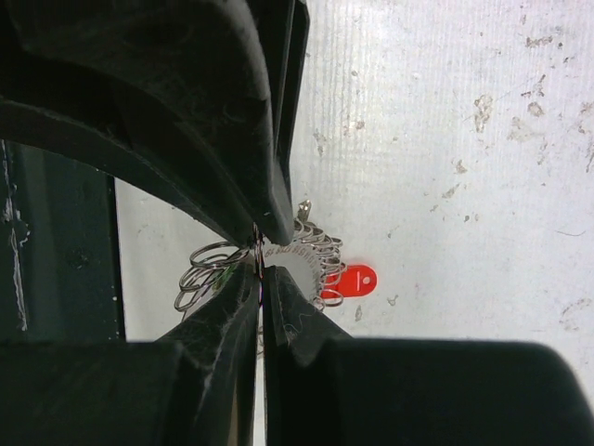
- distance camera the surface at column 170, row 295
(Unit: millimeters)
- approx. 260 millimeters
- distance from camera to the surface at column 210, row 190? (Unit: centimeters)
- approx. 11.2 centimeters
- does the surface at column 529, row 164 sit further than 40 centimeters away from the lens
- nope
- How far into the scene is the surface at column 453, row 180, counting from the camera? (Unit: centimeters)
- approx. 25.8 centimeters
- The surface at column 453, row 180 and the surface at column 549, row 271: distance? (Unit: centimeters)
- approx. 9.2 centimeters
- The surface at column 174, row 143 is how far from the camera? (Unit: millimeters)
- approx. 93 millimeters
